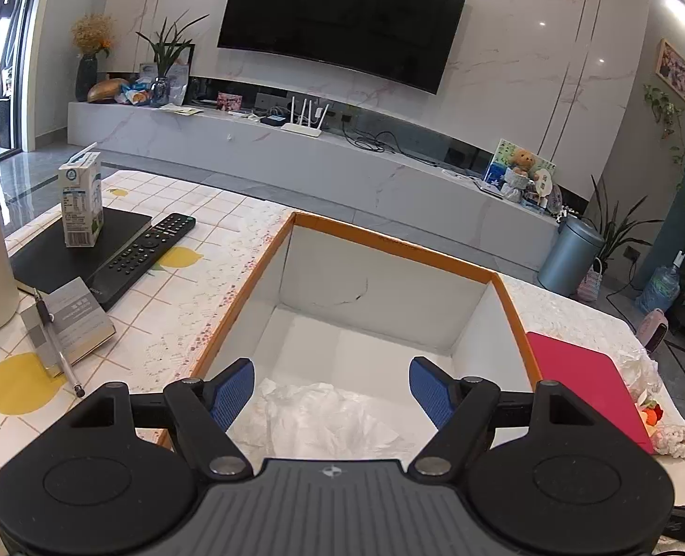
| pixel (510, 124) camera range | 63.4in |
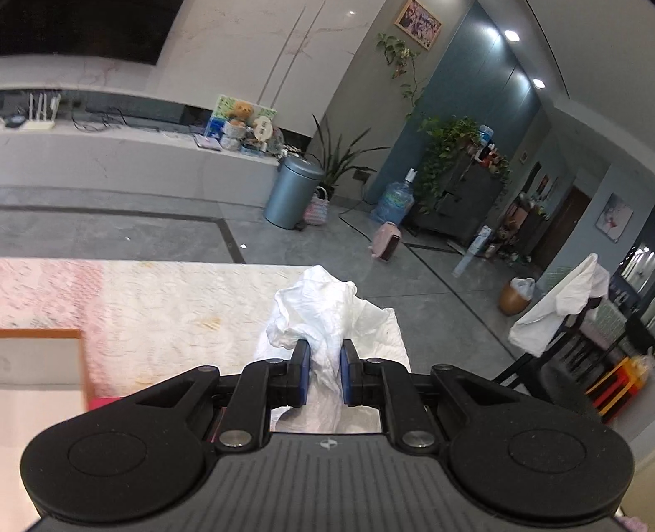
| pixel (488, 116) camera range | 107.7in |
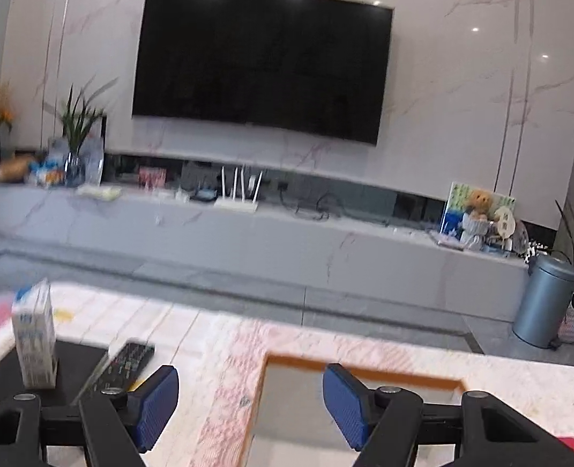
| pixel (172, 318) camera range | 24.2in |
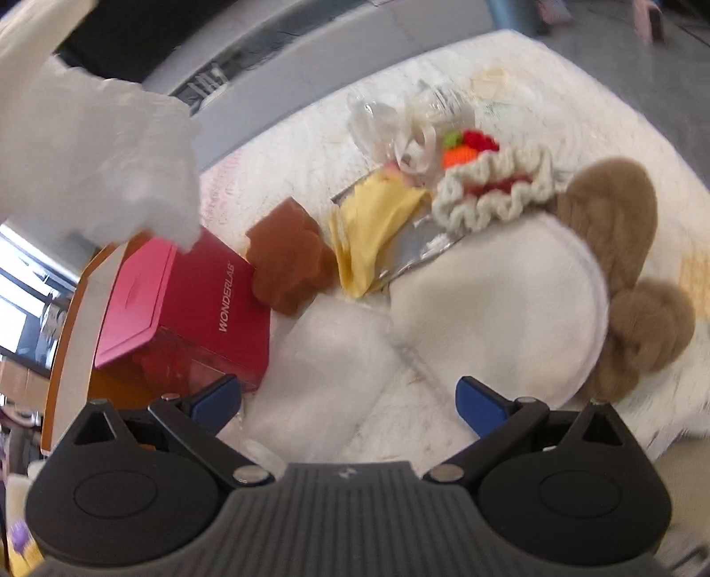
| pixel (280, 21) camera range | 49.2in |
